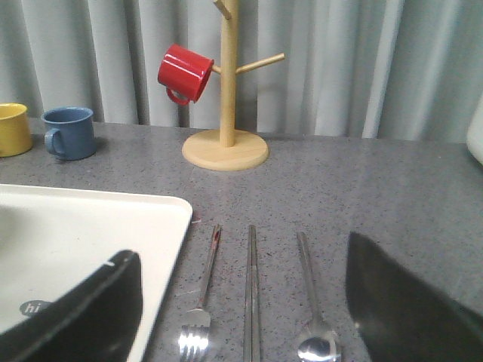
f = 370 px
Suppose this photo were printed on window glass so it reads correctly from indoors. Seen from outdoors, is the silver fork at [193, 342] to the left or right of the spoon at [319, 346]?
right
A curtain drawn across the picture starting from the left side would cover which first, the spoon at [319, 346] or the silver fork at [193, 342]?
the silver fork
